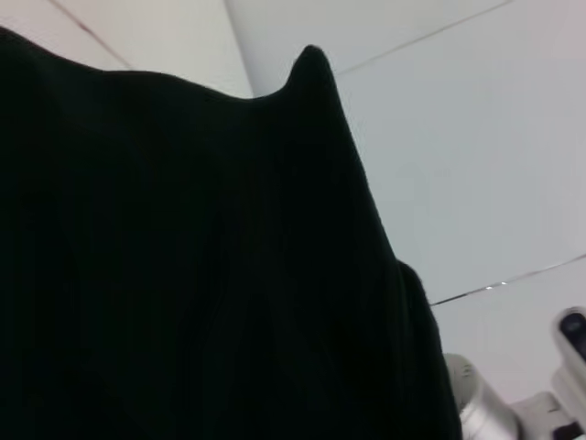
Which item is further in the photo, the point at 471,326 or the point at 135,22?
the point at 471,326

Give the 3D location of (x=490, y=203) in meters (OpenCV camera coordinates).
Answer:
(0.267, -0.026, 0.737)

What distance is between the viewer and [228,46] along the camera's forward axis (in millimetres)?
796

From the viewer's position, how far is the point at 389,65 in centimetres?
79.8

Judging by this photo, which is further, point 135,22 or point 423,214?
point 423,214

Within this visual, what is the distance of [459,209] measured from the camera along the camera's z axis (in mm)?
747

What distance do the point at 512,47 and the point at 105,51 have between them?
1.866 ft

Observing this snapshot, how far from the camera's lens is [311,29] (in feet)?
2.745

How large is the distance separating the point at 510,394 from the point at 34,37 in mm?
652

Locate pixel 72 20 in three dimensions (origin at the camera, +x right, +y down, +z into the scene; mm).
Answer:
(-138, -131, 364)

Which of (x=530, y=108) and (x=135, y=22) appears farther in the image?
(x=530, y=108)

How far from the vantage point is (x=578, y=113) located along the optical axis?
720mm

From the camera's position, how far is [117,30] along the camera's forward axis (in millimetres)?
429

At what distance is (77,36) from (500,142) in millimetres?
565

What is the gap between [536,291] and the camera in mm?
708

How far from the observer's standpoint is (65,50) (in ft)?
1.112

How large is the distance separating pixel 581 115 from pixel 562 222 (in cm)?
13.9

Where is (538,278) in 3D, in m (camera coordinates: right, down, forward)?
(0.317, 0.069, 0.709)

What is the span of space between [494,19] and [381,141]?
0.220m

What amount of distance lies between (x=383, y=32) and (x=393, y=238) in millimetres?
298

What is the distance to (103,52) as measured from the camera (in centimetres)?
39.2
